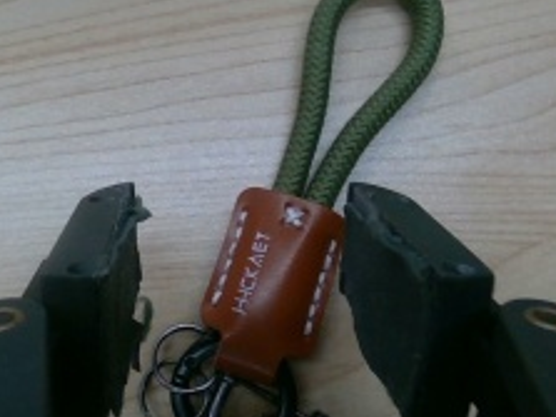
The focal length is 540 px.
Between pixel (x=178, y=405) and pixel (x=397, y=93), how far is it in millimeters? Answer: 87 millimeters
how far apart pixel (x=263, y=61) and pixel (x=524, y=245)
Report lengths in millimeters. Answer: 76 millimeters
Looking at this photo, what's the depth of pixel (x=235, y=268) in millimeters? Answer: 116 millimeters
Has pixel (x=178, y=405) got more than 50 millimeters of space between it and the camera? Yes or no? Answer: Yes
